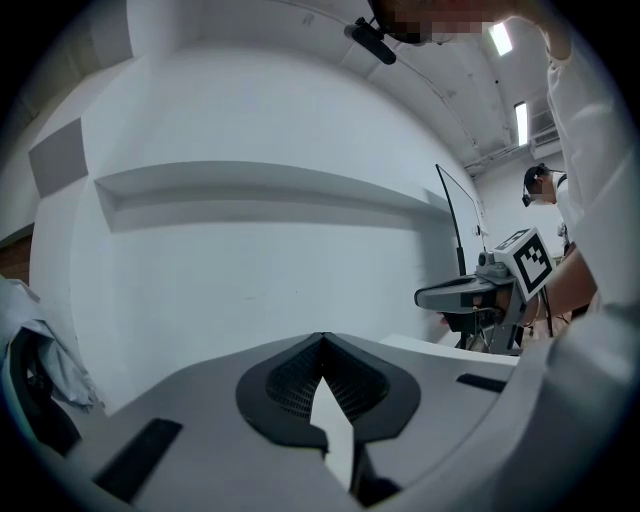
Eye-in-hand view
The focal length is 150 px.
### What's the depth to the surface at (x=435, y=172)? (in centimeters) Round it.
113

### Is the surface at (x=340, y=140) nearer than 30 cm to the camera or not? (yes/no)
no

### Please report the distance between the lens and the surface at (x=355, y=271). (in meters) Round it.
0.72

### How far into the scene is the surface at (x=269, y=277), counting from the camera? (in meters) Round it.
0.54

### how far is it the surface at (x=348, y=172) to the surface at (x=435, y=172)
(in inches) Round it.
48

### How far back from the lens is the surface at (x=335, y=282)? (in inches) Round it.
26

